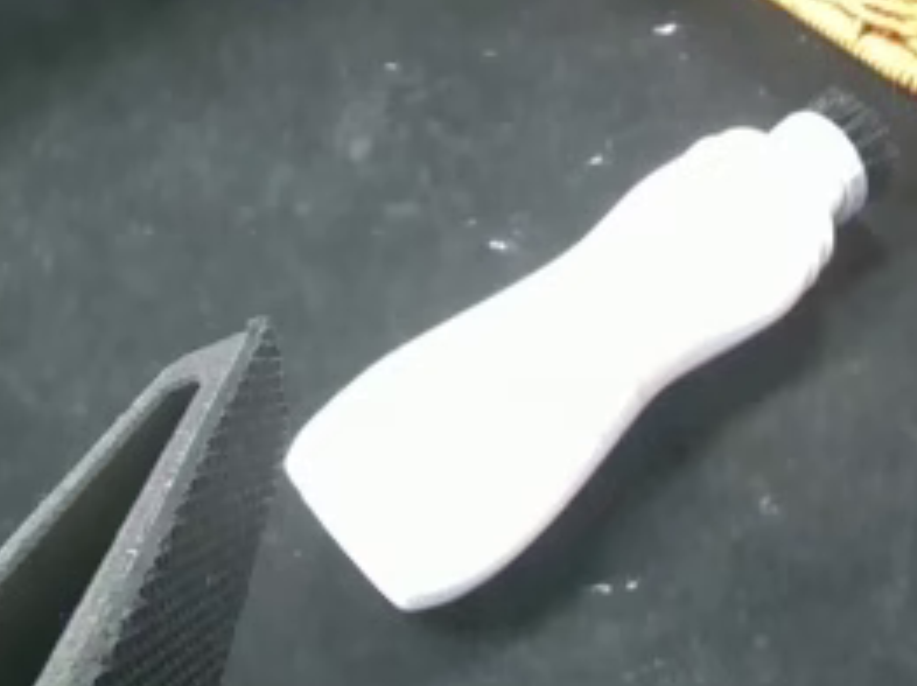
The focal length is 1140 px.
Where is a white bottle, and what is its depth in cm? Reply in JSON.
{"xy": [460, 439], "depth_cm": 21.9}
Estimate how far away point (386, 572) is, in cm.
21.6
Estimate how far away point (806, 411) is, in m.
0.25
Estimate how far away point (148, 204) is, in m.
0.31
